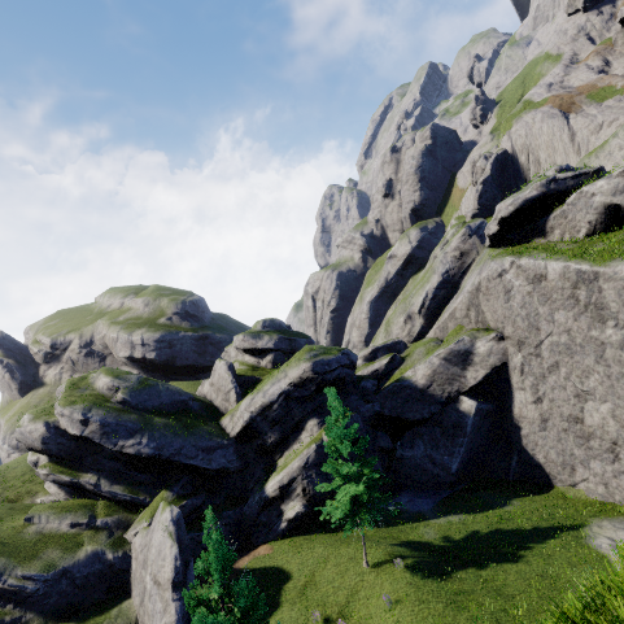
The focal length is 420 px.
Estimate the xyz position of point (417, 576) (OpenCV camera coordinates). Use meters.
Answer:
(5.76, 14.42, 23.14)

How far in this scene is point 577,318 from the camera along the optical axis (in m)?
27.3

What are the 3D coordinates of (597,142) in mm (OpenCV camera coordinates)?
(32948, -19685, 46778)

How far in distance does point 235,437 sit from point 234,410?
2368mm

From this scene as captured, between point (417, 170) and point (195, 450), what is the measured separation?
61.8m

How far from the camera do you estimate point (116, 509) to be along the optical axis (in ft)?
107

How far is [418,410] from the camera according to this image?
35401 mm

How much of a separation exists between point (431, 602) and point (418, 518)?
9645 millimetres

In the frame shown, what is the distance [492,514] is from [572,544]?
5.84 m

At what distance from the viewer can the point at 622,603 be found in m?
7.78

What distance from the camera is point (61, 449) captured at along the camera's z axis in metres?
34.2

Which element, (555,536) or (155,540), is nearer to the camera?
(555,536)

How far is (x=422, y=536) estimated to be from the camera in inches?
1109

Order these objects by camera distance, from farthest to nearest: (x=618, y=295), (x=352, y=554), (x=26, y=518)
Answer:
1. (x=26, y=518)
2. (x=352, y=554)
3. (x=618, y=295)

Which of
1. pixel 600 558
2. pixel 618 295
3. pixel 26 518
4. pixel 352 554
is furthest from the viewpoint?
pixel 26 518

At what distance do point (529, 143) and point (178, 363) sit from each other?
5625cm

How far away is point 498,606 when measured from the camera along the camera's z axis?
2017 cm

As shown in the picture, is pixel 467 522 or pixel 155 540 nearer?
pixel 155 540

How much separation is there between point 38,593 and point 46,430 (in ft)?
37.1

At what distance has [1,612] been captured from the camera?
26985 millimetres

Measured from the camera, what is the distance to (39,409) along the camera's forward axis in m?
36.9

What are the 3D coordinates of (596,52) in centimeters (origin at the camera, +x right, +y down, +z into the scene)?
(4345, -3976, 6150)
